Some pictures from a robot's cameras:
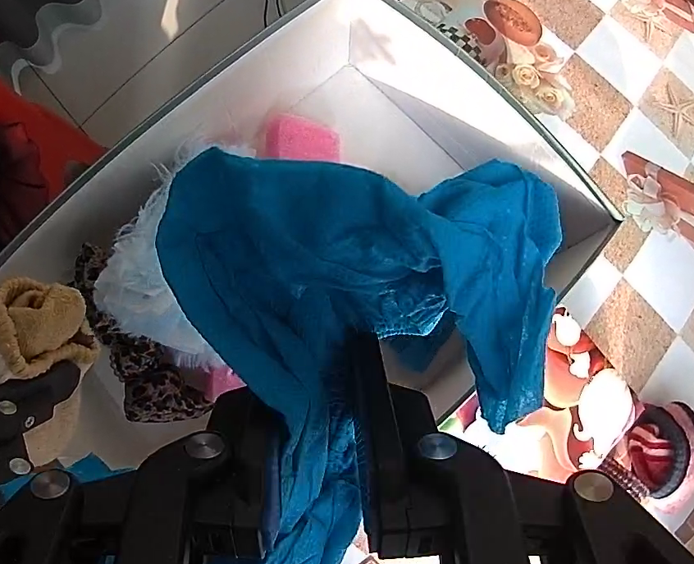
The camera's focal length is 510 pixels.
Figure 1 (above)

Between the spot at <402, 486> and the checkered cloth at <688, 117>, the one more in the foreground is the spot at <402, 486>.
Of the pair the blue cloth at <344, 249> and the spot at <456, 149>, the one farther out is the spot at <456, 149>.
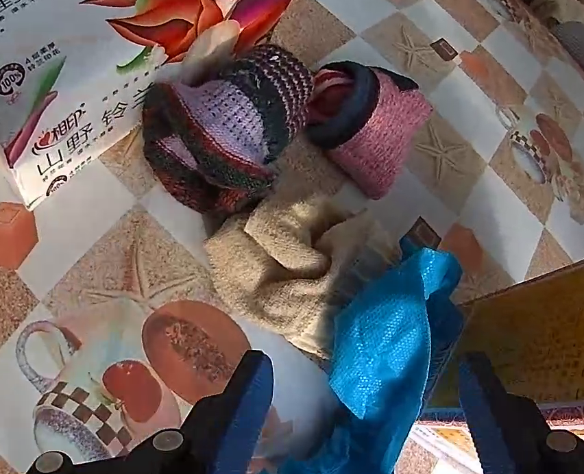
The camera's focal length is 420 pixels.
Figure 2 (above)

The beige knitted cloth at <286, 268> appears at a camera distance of 174 millimeters.
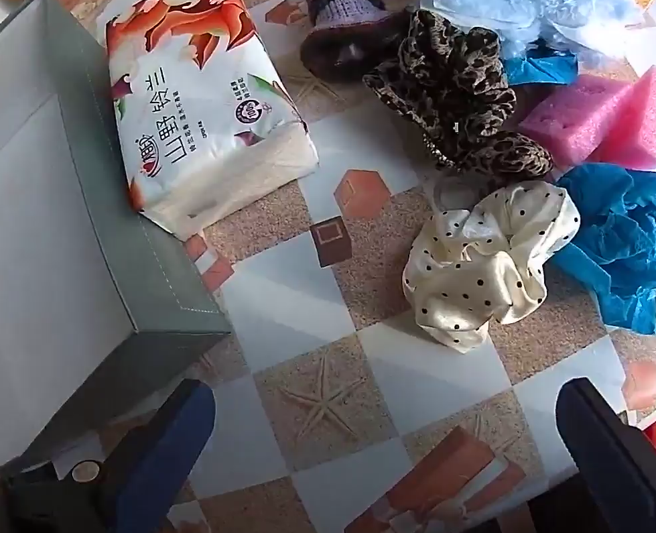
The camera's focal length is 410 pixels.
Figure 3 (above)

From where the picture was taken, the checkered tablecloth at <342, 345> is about 232 millimeters away.
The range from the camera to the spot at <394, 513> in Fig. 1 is 75 millimeters.
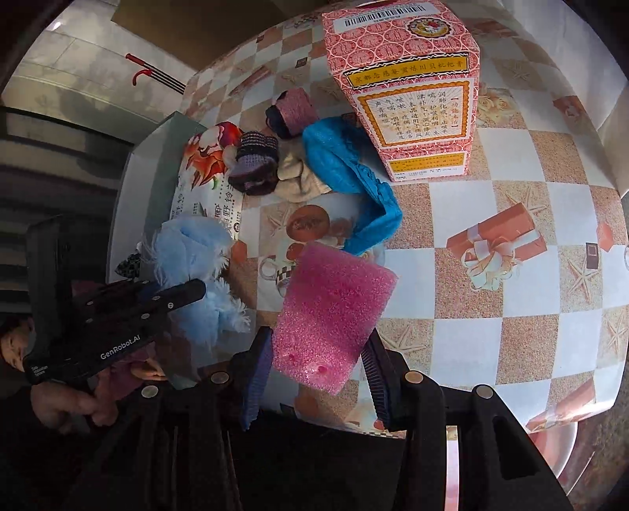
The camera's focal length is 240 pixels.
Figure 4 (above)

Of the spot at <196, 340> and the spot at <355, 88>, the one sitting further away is the spot at <196, 340>.
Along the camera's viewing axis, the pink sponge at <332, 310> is 106 millimeters out.
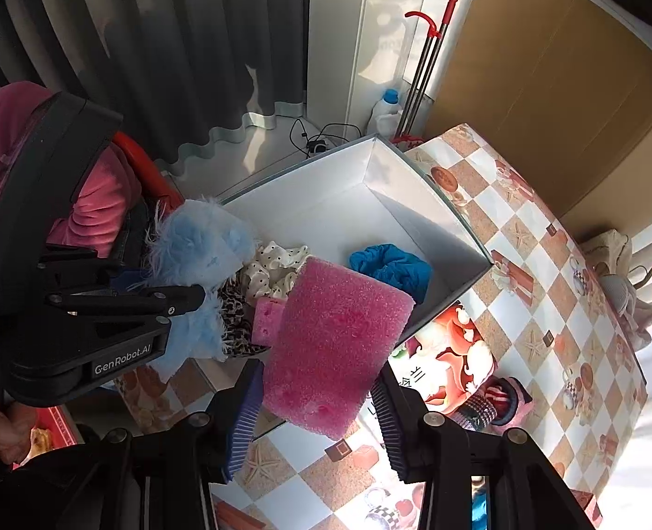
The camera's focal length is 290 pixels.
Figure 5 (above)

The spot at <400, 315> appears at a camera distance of 100 millimeters.
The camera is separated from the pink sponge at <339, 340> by 101 millimeters.
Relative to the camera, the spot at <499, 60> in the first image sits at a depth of 345 millimeters.
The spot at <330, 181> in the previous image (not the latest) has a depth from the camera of 208 millimeters.
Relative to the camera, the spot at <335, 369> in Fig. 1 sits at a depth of 111 millimeters.
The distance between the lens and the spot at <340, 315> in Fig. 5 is 102 millimeters.
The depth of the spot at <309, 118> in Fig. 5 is 1229 millimeters.
